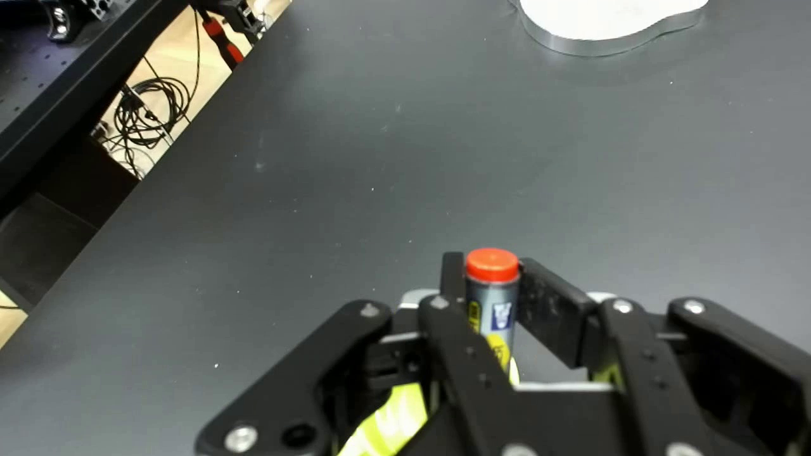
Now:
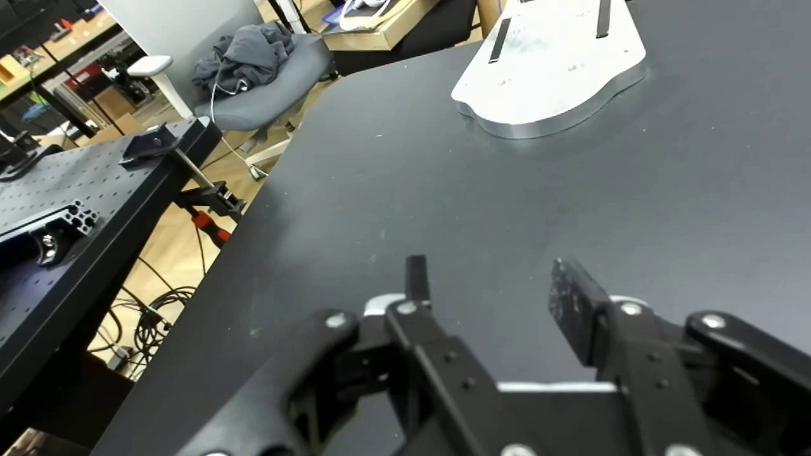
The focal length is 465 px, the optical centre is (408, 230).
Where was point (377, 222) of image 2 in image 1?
[396, 94]
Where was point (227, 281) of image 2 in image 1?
[237, 107]
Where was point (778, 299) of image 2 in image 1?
[708, 271]
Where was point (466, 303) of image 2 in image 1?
[459, 198]
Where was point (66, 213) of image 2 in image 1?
out of view
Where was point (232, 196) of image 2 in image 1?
[251, 15]
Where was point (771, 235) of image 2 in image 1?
[729, 218]
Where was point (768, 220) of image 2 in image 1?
[734, 205]
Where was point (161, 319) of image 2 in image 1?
[142, 105]
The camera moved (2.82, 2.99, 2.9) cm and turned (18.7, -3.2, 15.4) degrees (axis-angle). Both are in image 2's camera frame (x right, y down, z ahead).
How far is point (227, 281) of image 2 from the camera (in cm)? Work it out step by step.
In image 1: (237, 107)
Lens distortion: small
Without the rotation = (237, 107) rotated by (-18.7, 3.2, -15.4) degrees = (263, 305)
Disparity in x = 263 - 227 = 36 px
Pixels from centre = 263 - 408 = -145 px
Depth = (focal length * move right - pixels from centre * move ahead) / disparity = (465 * 2.82 - (-145) * 2.9) / 36 = (1311.3 - (-420.5)) / 36 = 1731.8 / 36 = 48.1 cm
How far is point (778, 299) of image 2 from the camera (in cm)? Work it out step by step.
In image 1: (708, 271)
Lens distortion: small
Without the rotation = (708, 271) rotated by (-18.7, 3.2, -15.4) degrees = (786, 340)
Disparity in y = 340 - 299 = 41 px
Pixels from centre = 340 - 230 = 110 px
Depth = (focal length * move down - pixels from centre * move ahead) / disparity = (465 * 2.99 - 110 * 2.9) / 41 = (1390.35 - 319) / 41 = 1071.35 / 41 = 26.1 cm
